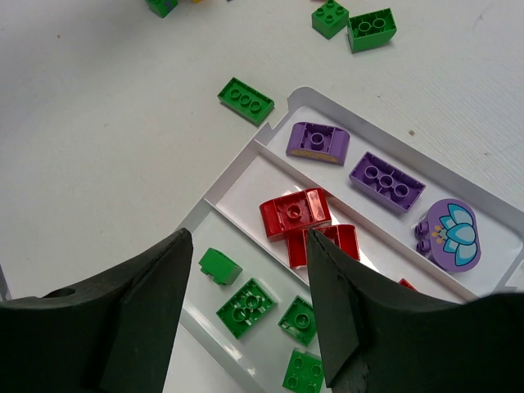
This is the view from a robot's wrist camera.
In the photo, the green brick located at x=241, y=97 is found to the left of the gripper.
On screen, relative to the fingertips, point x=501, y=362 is lower.
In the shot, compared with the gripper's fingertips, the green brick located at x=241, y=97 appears higher.
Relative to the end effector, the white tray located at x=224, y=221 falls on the left.
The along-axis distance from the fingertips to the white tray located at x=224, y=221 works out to 12 cm.
